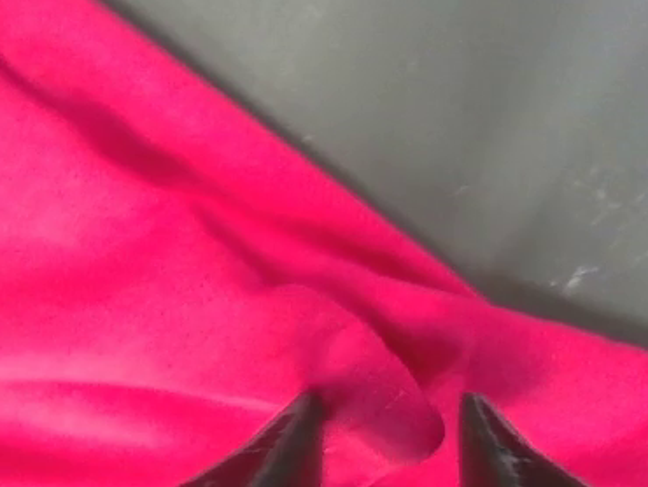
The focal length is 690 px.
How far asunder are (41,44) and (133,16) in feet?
0.068

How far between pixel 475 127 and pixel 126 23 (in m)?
0.069

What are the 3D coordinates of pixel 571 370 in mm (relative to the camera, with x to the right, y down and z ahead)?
(52, 26, 137)

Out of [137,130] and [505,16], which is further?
[137,130]

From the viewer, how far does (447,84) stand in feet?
0.431

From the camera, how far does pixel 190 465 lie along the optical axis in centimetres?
15.6

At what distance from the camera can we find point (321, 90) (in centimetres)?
13.6

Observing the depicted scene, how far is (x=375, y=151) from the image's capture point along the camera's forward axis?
138 millimetres

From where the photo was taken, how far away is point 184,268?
145 mm

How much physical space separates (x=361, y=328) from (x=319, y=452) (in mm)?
26

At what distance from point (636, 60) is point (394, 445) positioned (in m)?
0.089

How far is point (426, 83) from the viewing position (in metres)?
0.132

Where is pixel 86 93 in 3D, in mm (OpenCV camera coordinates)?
(-47, -29, 146)

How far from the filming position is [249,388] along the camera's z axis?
0.144 m

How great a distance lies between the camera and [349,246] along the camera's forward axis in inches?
5.67

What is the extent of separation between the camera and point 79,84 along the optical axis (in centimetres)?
14.6

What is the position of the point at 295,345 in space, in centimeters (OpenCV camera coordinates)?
(-0.6, 2.1, 14.2)

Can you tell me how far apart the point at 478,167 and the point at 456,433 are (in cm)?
5.9
